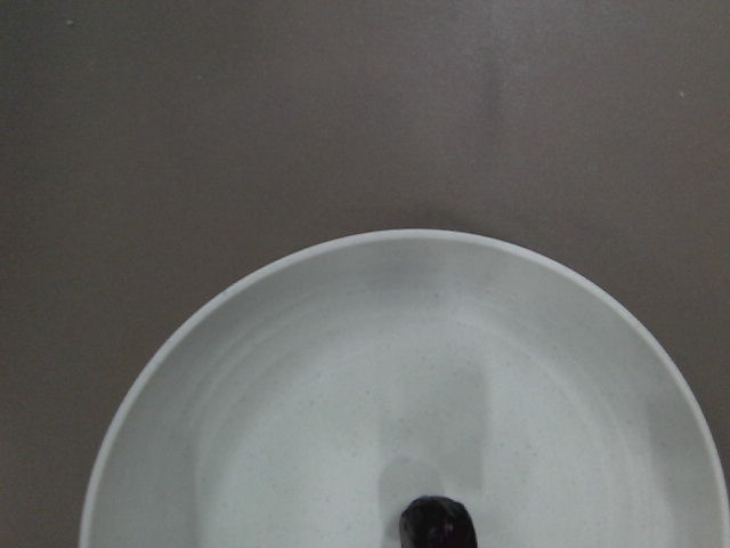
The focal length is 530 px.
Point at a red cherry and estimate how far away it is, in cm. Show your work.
Pixel: (436, 525)
Edges: (399, 521), (472, 521)
Size in the image = 472 − 399 = 73 px
Physical size ≈ 2.4 cm
Distance = focal length × physical size / size in the image = 530 × 2.4 / 73 = 17.4 cm
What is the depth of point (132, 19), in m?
0.191
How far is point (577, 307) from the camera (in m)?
0.172
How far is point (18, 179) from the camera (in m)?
0.186
